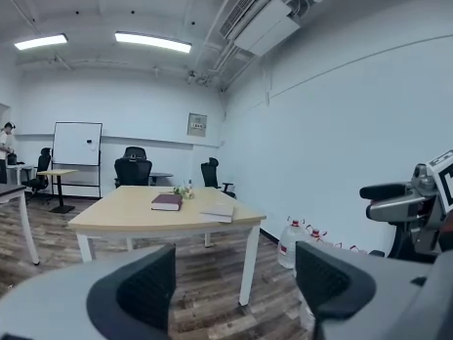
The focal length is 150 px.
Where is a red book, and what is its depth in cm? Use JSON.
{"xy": [166, 203], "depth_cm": 76.8}
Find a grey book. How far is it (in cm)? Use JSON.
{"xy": [218, 209], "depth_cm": 77.5}
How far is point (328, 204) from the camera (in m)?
1.277
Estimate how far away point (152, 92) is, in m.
2.900
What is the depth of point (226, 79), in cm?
322.5
